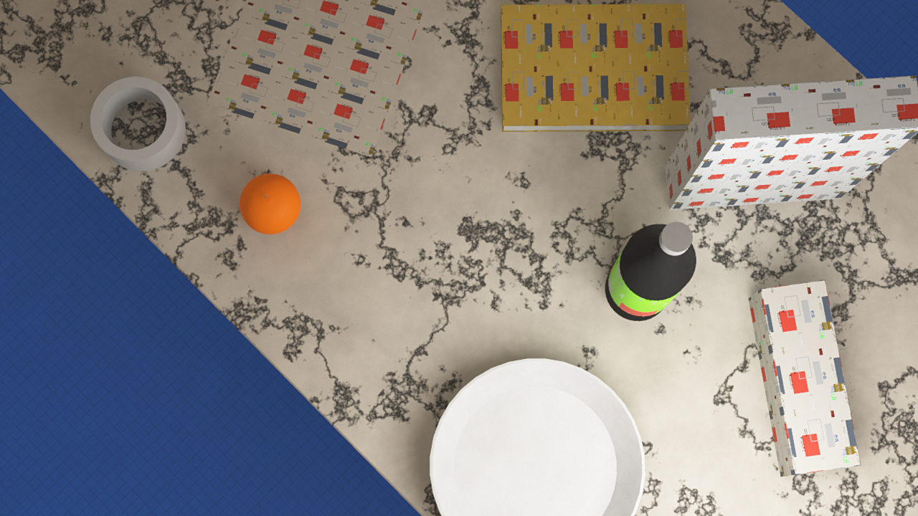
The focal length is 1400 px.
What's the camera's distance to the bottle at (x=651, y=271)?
1.42m
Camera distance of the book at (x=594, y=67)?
1.66m
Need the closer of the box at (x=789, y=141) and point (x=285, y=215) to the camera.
The box at (x=789, y=141)
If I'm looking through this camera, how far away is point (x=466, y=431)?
1.60m
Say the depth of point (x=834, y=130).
1.36m
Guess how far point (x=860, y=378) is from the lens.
1.62m
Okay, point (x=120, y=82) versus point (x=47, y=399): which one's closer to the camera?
Point (x=120, y=82)
